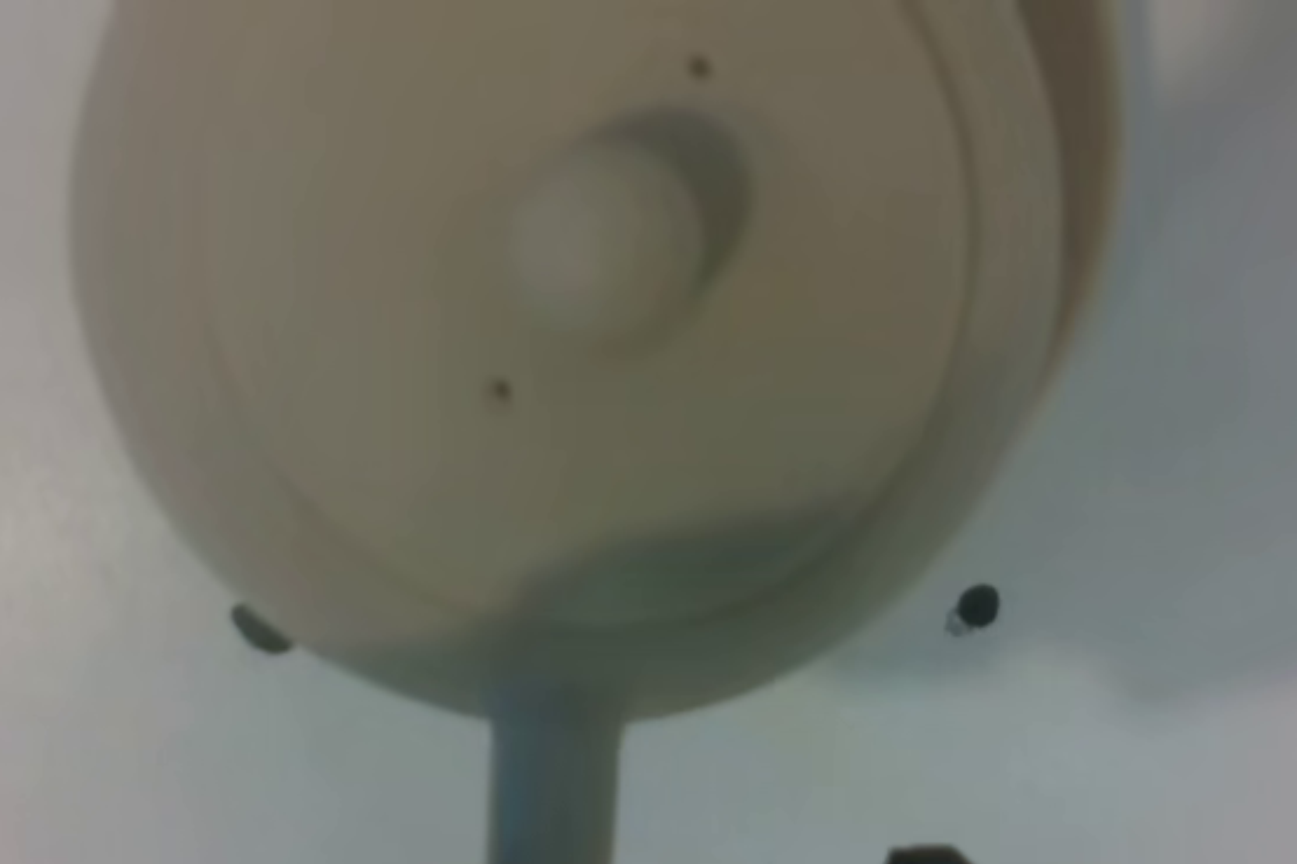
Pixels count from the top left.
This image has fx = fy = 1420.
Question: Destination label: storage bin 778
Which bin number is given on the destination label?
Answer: Bin 778

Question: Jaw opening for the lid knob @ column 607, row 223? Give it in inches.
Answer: About 0.9 in

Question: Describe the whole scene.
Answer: A large beige round object with a raised bump in the middle fills much of the view, and a straight bar extends from it toward the bottom of the photo. It is seen against a pale, blurry surface with soft shadows. A few small dark shapes show around it.

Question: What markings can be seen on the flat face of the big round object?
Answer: It is mostly plain, with two small dark dots on either side of its center.

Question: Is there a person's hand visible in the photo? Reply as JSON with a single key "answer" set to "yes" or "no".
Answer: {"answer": "no"}

